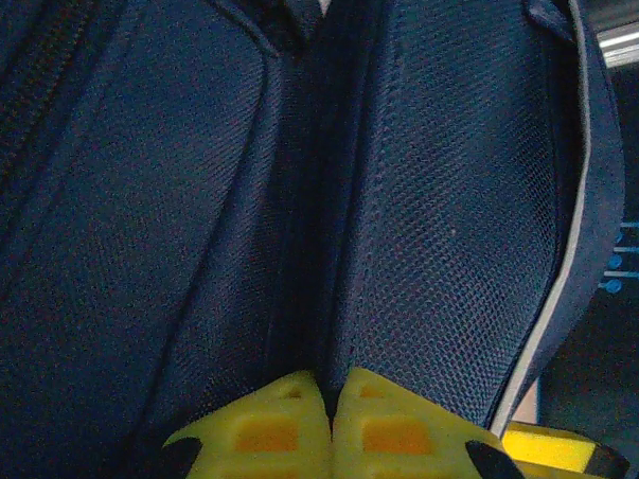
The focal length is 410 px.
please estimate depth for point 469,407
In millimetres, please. approx. 103 mm
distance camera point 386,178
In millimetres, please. approx. 92 mm
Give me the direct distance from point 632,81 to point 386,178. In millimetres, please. approx. 733 mm
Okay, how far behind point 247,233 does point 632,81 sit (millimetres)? approx. 508 mm
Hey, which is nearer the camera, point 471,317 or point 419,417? point 419,417
